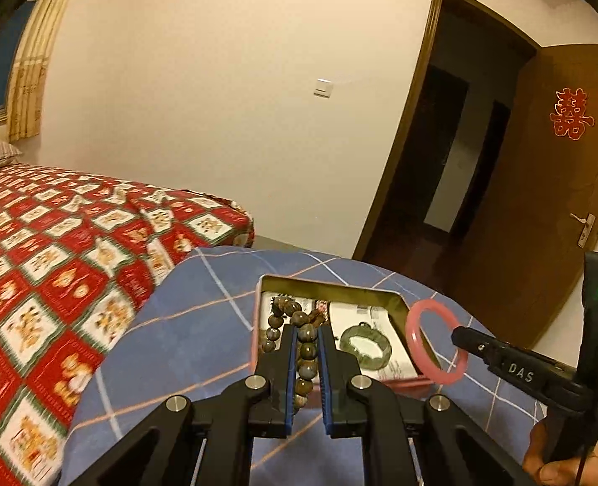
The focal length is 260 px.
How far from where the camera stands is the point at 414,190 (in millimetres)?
2881

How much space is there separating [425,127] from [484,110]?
0.930 meters

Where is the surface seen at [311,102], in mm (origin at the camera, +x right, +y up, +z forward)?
(63, 759, 1237)

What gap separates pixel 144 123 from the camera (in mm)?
1330

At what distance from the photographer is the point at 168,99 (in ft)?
4.151

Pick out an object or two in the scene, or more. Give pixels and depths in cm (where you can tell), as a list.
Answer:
- bead bracelet (301, 341)
- open tin (327, 284): 32.6 cm
- worktop (201, 337): 24.6 cm

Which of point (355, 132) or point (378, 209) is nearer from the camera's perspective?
point (355, 132)

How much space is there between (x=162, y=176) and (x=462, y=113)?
3211 millimetres

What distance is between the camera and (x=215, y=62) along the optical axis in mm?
1166

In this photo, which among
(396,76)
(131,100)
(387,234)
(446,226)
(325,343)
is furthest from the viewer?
(446,226)

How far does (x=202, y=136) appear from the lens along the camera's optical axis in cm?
135.6

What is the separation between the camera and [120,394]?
0.153 metres

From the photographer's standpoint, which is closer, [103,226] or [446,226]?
[103,226]

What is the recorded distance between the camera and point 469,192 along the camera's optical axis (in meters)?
2.770

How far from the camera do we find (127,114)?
130.1cm

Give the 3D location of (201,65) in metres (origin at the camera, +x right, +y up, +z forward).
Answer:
(-0.571, 1.060, 1.176)

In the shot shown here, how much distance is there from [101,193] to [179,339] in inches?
21.46

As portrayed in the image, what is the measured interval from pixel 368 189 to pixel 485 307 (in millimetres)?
996
